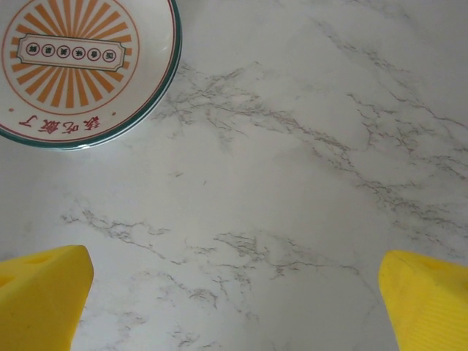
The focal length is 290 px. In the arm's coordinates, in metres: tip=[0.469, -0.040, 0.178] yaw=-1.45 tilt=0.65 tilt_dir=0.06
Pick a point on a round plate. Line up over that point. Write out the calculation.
Round plate: pixel (90, 65)
Spot straight below the gripper: (228, 231)
Gap right in the picture ≈ -0.132 m
Gap up in the picture ≈ 0.151 m
Picture right, in the arm's axes = (cos(yaw), sin(yaw)) = (cos(-1.45), sin(-1.45)) = (0.121, -0.993)
Picture up, in the arm's axes = (-sin(yaw), cos(yaw)) = (0.993, 0.121)
Move = gap right · picture right + gap up · picture up = -0.132 · (0.121, -0.993) + 0.151 · (0.993, 0.121) = (0.134, 0.149) m
Goal = tip + move = (0.469, -0.040) + (0.134, 0.149) = (0.603, 0.109) m
Length of the move = √(0.134² + 0.149²) = 0.200 m
Lined up before moving (within 0.02 m)? 0.200 ≥ 0.02, so no
